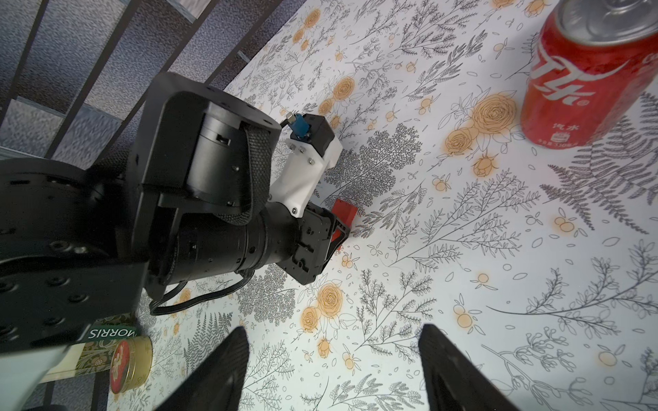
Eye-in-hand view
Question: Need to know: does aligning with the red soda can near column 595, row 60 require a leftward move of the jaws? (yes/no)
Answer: No.

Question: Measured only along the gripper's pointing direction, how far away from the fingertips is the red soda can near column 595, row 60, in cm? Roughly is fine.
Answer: 10 centimetres.

